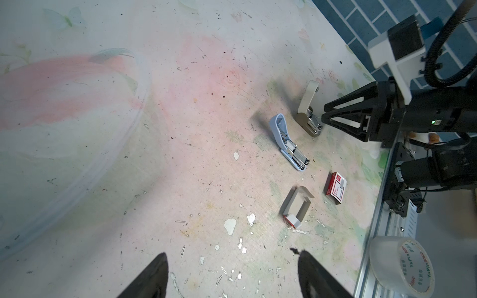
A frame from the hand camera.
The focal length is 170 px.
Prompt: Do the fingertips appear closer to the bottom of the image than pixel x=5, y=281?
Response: No

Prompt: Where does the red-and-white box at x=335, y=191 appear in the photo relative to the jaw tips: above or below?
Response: Above

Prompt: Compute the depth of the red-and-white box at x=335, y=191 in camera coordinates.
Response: 12.6 inches

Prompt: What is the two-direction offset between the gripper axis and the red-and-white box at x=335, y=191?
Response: 7.9 inches right / 4.0 inches down

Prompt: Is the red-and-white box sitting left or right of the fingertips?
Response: Right

